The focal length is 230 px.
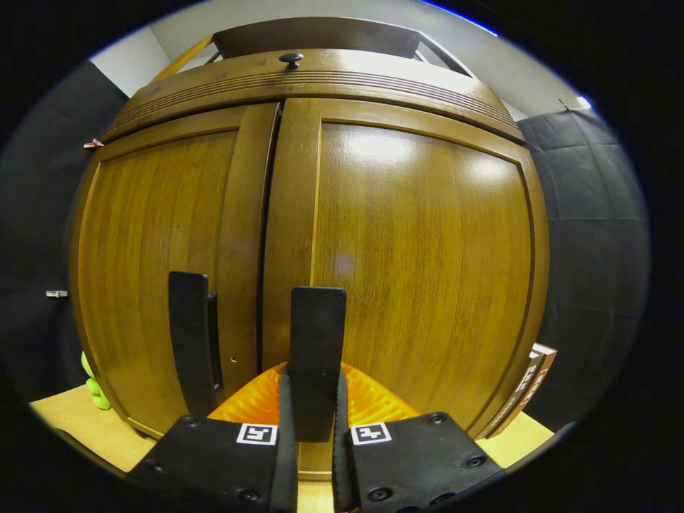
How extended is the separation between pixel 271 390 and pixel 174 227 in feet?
0.532

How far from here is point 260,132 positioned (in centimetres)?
16.1

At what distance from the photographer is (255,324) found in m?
0.156

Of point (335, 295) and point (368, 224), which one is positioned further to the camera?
point (368, 224)

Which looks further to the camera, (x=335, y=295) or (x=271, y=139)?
(x=271, y=139)

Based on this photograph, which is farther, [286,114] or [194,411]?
[286,114]

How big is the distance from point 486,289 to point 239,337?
209 mm

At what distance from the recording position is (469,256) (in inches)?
6.54

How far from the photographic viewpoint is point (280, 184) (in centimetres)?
15.6

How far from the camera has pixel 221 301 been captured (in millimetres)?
155

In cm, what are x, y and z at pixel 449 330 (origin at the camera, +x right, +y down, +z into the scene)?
(9.0, 6.7, 16.4)

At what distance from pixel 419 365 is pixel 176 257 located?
0.745ft

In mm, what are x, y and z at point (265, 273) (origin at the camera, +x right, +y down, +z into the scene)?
(-54, 13, 154)

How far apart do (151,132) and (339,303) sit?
0.281 metres

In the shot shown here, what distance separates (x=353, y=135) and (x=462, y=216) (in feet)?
0.376

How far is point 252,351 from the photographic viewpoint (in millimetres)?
155

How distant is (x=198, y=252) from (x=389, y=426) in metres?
0.181

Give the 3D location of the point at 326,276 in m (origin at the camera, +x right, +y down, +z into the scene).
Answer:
(-0.011, 0.016, 0.158)

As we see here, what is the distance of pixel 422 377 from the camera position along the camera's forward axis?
0.161 meters

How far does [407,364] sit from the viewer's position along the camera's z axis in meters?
0.161

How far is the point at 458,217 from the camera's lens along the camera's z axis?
0.166m
